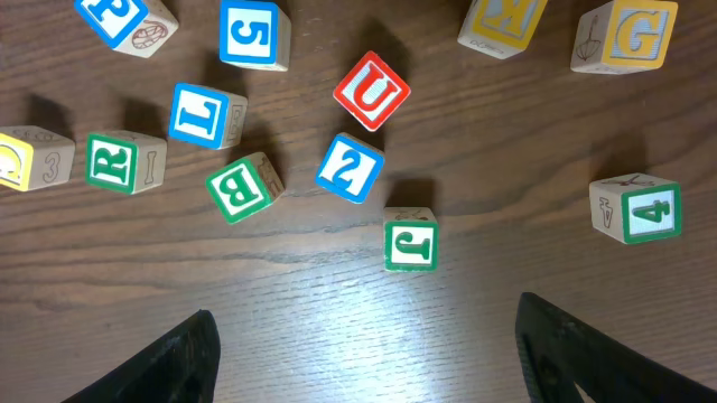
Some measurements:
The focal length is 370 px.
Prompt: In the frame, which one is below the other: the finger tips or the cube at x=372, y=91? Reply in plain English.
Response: In the frame, the finger tips are below the cube at x=372, y=91.

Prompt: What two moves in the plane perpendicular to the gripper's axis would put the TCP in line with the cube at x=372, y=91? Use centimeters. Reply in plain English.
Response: The alignment correction needed for the cube at x=372, y=91 in the tool frame is 1cm to the right and 4cm up.

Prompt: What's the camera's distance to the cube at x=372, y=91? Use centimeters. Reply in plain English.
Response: The distance from the camera to the cube at x=372, y=91 is 19cm.

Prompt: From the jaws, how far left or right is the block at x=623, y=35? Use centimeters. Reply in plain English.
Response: The TCP must translate sideways to align with the block at x=623, y=35, by 13cm to the right.

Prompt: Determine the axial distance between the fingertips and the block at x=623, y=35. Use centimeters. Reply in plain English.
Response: The forward distance from the fingertips along the gripper's pointing direction to the block at x=623, y=35 is 12cm.

